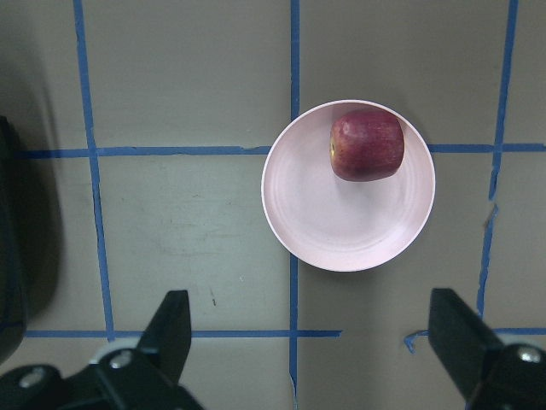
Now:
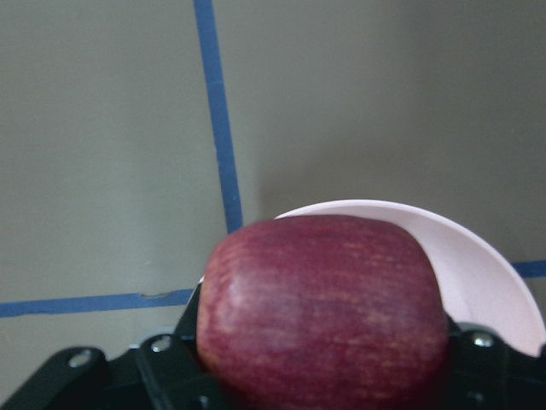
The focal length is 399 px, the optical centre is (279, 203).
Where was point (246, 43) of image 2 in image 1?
[312, 23]
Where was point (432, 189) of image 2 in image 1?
[392, 104]
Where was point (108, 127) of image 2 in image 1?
[237, 57]
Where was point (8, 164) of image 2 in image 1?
[180, 70]
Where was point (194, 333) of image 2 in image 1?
on the gripper
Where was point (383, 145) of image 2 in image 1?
[371, 80]
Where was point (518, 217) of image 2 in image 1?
[430, 121]
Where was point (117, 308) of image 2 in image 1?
[227, 153]
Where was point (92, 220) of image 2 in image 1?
[221, 105]
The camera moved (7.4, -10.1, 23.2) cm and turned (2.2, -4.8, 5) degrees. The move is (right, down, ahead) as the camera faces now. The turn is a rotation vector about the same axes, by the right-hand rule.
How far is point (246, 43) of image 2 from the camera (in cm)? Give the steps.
In image 1: (312, 23)
Lens distortion: small
With the camera's turn undone = (312, 23) rotated by (-2.2, 4.8, -5) degrees = (330, 36)
Disparity in x = 330 − 246 = 84 px
Pixels from centre = 330 − 279 = 51 px
Depth = (focal length × move right − pixels from centre × move ahead) / disparity = (399 × 7.4 − 51 × 23.2) / 84 = (2952.6 − 1183.2) / 84 = 1769.4 / 84 = 21.1 cm
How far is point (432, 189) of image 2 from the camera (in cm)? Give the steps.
In image 1: (392, 104)
Lens distortion: small
With the camera's turn undone = (392, 104) rotated by (-2.2, 4.8, -5) degrees = (419, 107)
Disparity in y = 107 − 189 = -82 px
Pixels from centre = 107 − 203 = -96 px
Depth = (focal length × move down − pixels from centre × move ahead) / disparity = (399 × (-10.1) − (-96) × 23.2) / (-82) = (-4029.9 − (-2227.2)) / (-82) = -1802.7 / (-82) = 22.0 cm
